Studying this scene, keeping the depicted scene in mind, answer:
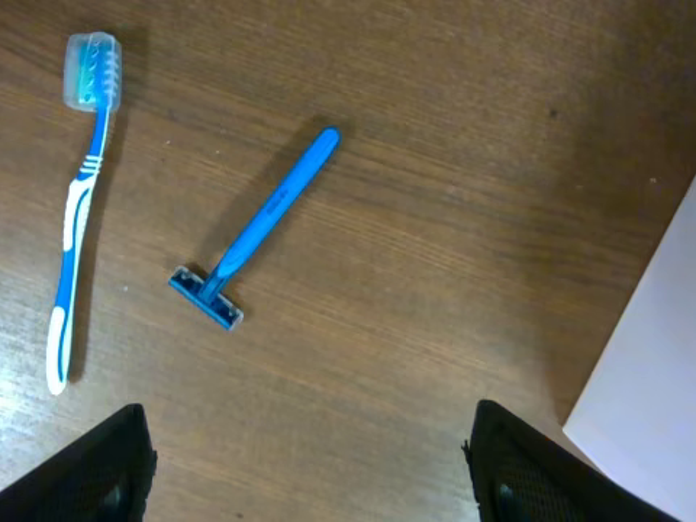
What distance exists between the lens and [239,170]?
239 millimetres

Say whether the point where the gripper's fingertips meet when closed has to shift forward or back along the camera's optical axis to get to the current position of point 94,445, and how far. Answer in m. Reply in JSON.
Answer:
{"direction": "back", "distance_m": 0.023}

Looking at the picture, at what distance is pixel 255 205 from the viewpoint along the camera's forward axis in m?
0.241

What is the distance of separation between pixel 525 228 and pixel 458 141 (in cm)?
5.6

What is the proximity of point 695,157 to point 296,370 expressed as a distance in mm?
228

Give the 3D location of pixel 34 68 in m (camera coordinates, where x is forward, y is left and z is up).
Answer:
(0.231, 0.163, 0.100)

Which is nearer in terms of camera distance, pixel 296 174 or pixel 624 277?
pixel 296 174

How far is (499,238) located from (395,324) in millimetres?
69

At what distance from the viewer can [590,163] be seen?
0.243 meters

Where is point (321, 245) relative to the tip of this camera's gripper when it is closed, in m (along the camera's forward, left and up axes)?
(0.150, 0.006, 0.042)

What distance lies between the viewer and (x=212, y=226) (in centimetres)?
24.2

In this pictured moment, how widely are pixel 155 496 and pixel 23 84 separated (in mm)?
235

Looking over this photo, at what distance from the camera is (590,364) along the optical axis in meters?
0.255

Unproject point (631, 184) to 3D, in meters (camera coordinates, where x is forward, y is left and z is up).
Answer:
(0.245, -0.141, 0.038)

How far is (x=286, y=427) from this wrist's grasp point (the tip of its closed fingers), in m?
0.172

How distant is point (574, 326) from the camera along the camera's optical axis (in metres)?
0.252

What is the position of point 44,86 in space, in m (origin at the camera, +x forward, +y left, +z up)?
(0.232, 0.158, 0.091)

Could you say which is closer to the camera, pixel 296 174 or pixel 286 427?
pixel 296 174

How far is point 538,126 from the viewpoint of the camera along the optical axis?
24.1 centimetres

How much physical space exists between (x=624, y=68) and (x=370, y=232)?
0.482 feet

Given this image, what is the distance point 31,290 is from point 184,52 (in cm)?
15.2

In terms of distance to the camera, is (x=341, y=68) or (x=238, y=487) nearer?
(x=341, y=68)

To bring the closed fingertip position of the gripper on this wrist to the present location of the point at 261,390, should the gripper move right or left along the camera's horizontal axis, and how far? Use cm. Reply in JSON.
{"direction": "left", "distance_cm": 3.9}

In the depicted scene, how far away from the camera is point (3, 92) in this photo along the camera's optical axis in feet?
0.760

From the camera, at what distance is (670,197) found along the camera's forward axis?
246 millimetres
